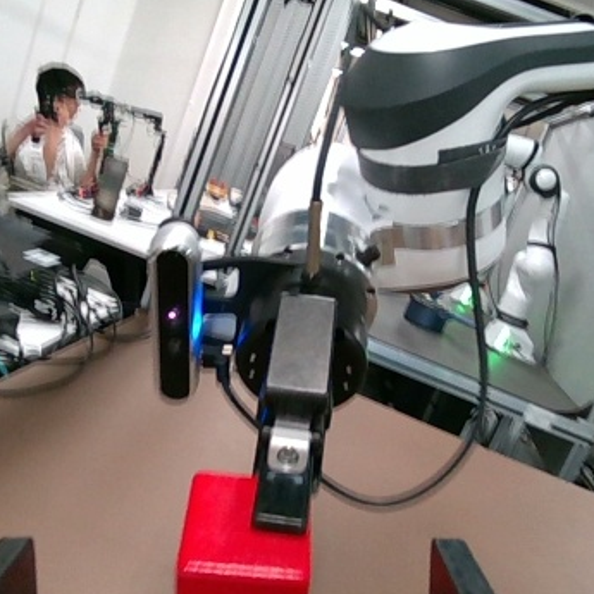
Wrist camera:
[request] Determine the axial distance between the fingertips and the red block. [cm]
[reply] 12.3
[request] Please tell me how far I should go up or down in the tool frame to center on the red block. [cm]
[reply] down 6.5
